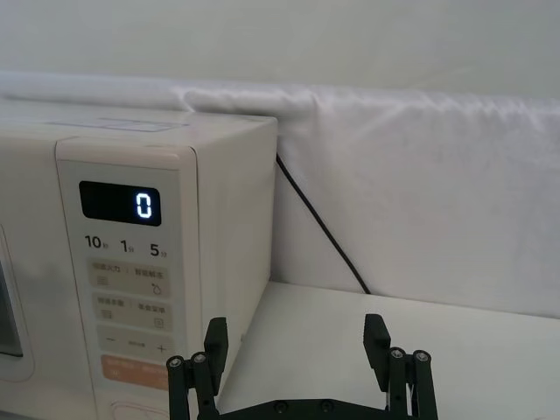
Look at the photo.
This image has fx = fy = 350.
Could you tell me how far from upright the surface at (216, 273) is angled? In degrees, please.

About 1°

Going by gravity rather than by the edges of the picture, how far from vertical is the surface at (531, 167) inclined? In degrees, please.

About 0°

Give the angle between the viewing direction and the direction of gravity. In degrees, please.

About 71°

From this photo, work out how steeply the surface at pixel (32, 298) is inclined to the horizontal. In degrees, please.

About 90°

